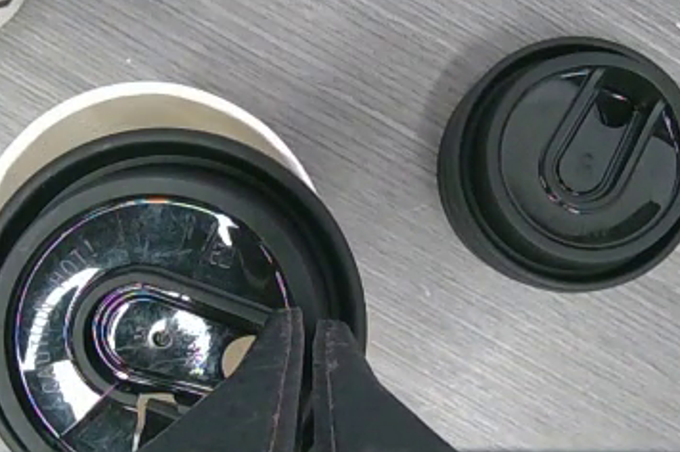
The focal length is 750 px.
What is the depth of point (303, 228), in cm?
16.0
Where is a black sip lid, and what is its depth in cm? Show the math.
Location: (571, 173)
Endpoints: (482, 259), (666, 75)
Apparent span = sqrt((666 - 482)^2 + (259 - 75)^2) = 260 px
Physical span: about 8.5 cm
Distance = focal length * physical span / apparent span = 750 * 8.5 / 260 = 24.5 cm
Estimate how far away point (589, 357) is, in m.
0.300
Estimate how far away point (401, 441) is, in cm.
8.5
